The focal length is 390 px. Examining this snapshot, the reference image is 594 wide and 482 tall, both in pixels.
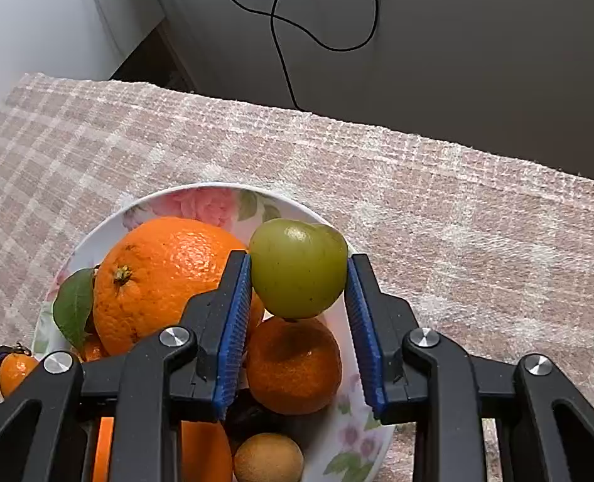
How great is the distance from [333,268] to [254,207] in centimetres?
7.4

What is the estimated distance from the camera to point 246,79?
2.103 ft

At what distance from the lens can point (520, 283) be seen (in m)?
0.164

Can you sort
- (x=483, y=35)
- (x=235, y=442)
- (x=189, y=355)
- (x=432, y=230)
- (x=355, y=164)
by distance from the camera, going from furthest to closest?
(x=483, y=35) > (x=355, y=164) > (x=432, y=230) > (x=235, y=442) > (x=189, y=355)

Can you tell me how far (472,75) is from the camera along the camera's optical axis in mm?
447

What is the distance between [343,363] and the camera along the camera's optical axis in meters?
0.149

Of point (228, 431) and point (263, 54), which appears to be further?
point (263, 54)

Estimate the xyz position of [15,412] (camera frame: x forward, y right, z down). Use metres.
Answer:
(0.054, -0.052, 0.036)

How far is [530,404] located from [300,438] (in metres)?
0.107

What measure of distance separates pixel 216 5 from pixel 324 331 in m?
0.539

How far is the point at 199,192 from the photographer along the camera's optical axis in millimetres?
185

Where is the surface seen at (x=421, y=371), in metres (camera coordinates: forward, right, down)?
(0.077, 0.026, 0.029)

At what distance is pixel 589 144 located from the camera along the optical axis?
444 millimetres

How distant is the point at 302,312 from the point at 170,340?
0.156 ft

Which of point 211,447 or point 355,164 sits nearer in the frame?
point 211,447

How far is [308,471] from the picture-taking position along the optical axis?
134mm

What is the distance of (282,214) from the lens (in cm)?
17.3

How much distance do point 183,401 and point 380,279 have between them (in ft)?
0.420

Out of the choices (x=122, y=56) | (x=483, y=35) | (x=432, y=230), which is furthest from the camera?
(x=122, y=56)

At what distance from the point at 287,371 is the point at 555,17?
453 millimetres

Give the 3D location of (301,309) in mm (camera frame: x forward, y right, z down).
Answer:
(117, 1, 21)

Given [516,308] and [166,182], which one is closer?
[516,308]

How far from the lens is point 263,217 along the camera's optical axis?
177 millimetres
